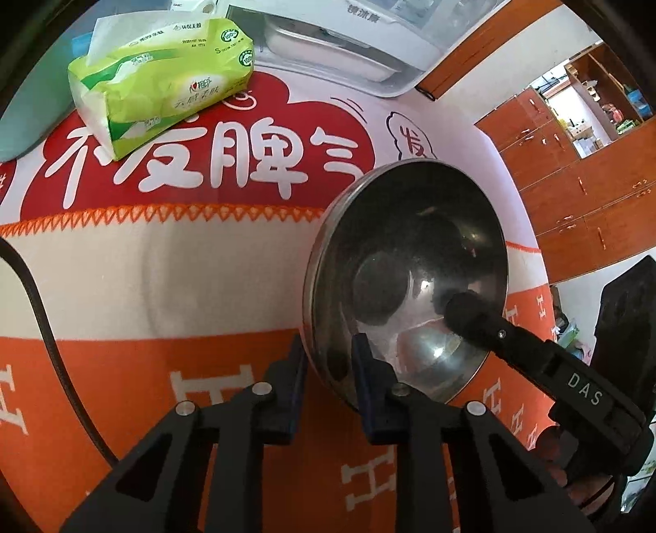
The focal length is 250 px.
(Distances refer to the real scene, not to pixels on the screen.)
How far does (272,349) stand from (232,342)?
0.022 m

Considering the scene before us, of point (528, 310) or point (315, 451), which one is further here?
point (528, 310)

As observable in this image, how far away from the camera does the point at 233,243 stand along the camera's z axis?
13.9 centimetres

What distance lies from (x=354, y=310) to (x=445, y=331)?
0.059m

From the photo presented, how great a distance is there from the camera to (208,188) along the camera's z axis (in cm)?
14.0

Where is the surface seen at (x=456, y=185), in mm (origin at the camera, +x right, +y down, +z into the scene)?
(67, -48, 111)

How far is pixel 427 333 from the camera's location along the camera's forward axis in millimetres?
139

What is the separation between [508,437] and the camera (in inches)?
1.91

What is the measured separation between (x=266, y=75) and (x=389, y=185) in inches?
7.92

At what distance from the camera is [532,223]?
1.285m

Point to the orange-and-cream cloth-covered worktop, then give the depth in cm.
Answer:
[164, 287], 11.5 cm

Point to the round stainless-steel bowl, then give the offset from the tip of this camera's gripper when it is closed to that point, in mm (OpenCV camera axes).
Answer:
(406, 279), offset (47, -34, 13)

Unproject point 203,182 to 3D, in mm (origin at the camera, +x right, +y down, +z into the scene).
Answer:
(-78, -61, 139)

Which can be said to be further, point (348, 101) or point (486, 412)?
point (348, 101)

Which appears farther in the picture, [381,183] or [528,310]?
[528,310]

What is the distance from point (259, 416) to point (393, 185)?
113mm

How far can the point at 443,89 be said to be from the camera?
0.360 metres

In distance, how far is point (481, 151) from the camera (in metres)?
0.393

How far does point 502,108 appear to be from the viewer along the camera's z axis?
4.146 feet
